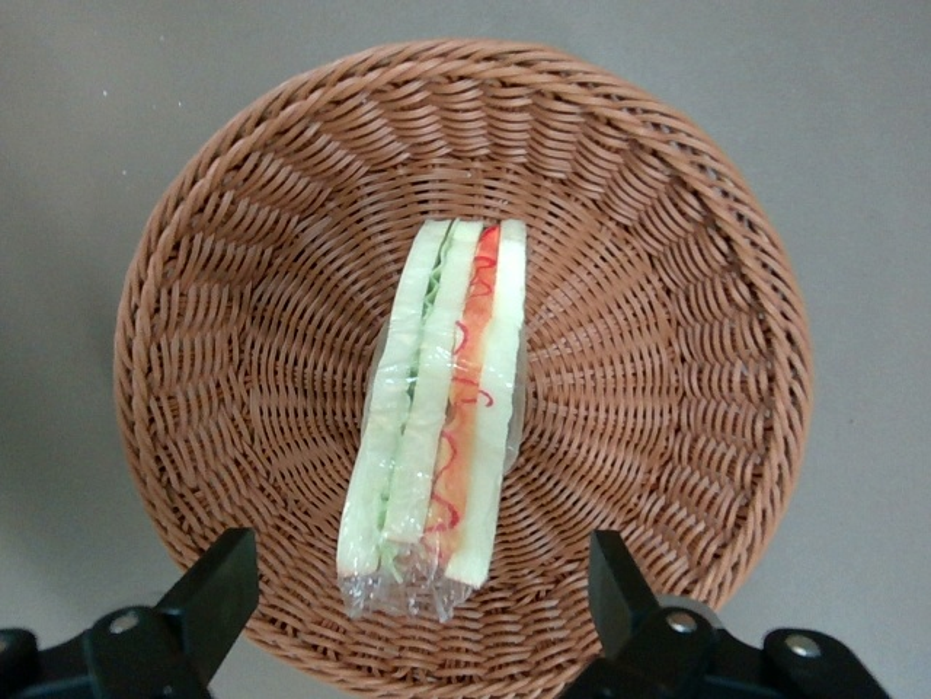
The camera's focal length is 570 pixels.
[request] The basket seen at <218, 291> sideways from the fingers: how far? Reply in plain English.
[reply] Around 103 mm left.
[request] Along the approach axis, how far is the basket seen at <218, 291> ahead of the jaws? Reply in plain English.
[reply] About 109 mm, forward only.
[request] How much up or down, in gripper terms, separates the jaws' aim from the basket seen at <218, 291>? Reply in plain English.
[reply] Target offset 65 mm up.
